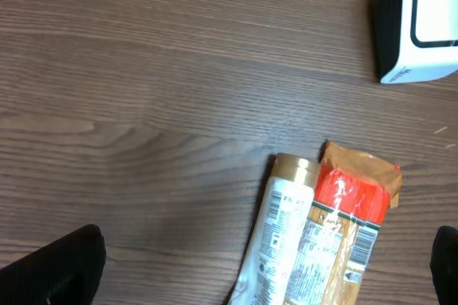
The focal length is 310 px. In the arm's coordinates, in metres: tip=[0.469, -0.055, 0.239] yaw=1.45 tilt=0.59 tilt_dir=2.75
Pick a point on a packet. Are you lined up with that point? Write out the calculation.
Packet: pixel (360, 179)
Spot straight below the gripper: (223, 187)
Error right in the picture ≈ 0.143 m
Error up in the picture ≈ 0.011 m
Picture right, in the arm's axes = (cos(yaw), sin(yaw)) = (cos(1.45), sin(1.45)) = (0.121, 0.993)
Picture up, in the arm's axes = (-sin(yaw), cos(yaw)) = (-0.993, 0.121)
Move = error right × picture right + error up × picture up = 0.143 × (0.121, 0.993) + 0.011 × (-0.993, 0.121) = (0.006, 0.143) m
Target = tip + move = (0.469, -0.055) + (0.006, 0.143) = (0.475, 0.088) m
Length of the move = √(0.006² + 0.143²) = 0.143 m
Lined up (within 0.02 m)? 0.143 ≥ 0.02, so no
